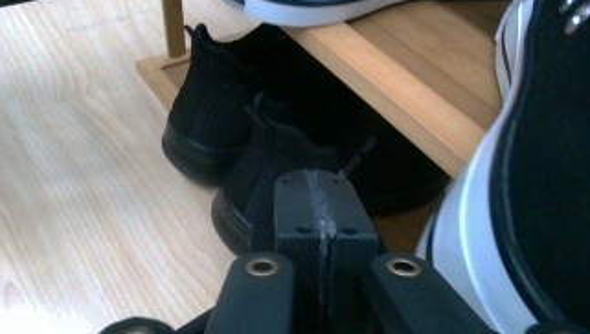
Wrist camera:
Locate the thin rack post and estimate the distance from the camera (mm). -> x=173, y=10, 399 millimeters
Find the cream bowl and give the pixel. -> not in frame
